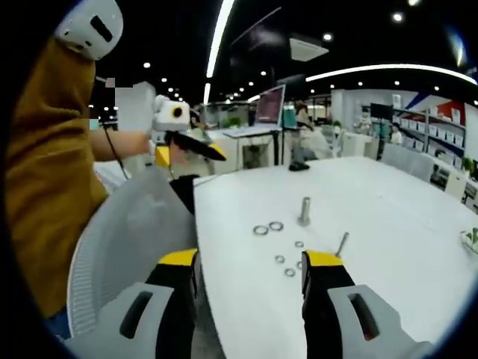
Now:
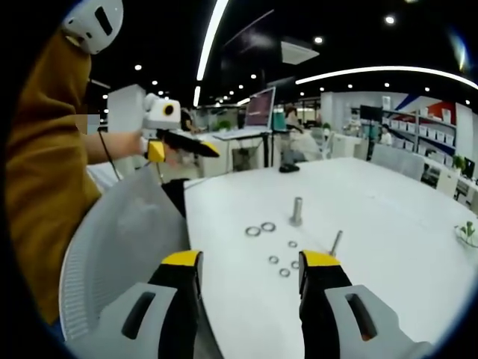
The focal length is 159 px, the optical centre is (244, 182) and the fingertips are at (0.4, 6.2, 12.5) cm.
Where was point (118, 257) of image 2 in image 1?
[127, 253]
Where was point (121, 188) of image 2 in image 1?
[129, 189]
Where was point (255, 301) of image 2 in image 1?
[260, 299]
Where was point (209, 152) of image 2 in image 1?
[216, 155]
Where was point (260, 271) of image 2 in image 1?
[266, 271]
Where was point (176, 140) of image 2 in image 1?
[185, 141]
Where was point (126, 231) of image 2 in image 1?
[137, 226]
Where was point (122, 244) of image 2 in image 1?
[131, 240]
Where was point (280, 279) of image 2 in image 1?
[285, 279]
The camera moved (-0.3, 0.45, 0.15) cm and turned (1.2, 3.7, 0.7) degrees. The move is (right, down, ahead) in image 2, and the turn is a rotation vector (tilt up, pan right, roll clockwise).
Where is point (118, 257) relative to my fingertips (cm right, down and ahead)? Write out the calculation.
Match in image 1: (127, 253)
Lens distortion: too large to triangulate
Depth by eye ≈ 14.3 cm
Right of the camera ≈ -16.8 cm
Down from the camera ≈ 10.0 cm
Offset = (right, down, depth) − fingertips = (-16.8, 10.0, 14.3) − (0.4, 6.2, 12.5) = (-17.2, 3.8, 1.8) cm
Between the fingers? no
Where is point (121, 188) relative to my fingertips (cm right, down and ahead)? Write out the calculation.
Match in image 1: (129, 189)
Lens distortion: too large to triangulate
Depth by eye ≈ 21.2 cm
Right of the camera ≈ -21.1 cm
Down from the camera ≈ 1.1 cm
Offset = (right, down, depth) − fingertips = (-21.1, 1.1, 21.2) − (0.4, 6.2, 12.5) = (-21.5, -5.1, 8.7) cm
Between the fingers? no
